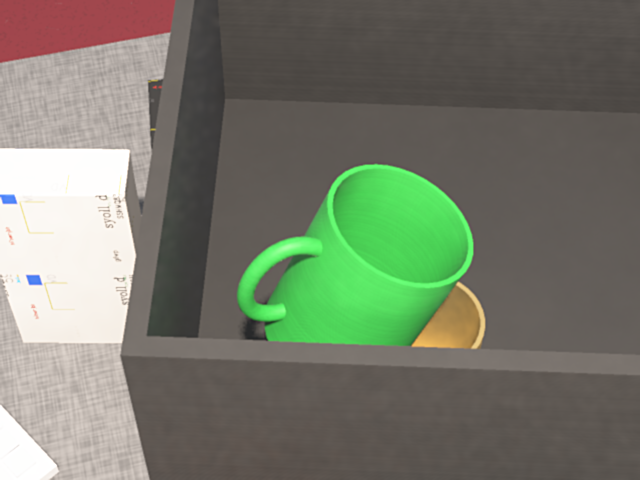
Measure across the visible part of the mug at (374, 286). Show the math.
True size ≈ 9.3 cm
Endpoints: (312, 221), (420, 333)
Size in the image = √((420 − 312)² + (333 − 221)²) = 156 px
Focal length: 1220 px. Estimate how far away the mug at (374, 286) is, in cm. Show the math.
Depth = focal length × true size / size in the image = 1220 × 9.3 / 156 = 72.7 cm
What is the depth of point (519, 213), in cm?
98.5
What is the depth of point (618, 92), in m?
1.031
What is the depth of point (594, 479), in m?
0.751
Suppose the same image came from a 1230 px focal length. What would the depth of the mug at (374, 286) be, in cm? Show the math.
Depth = focal length × true size / size in the image = 1230 × 9.3 / 156 = 73.3 cm
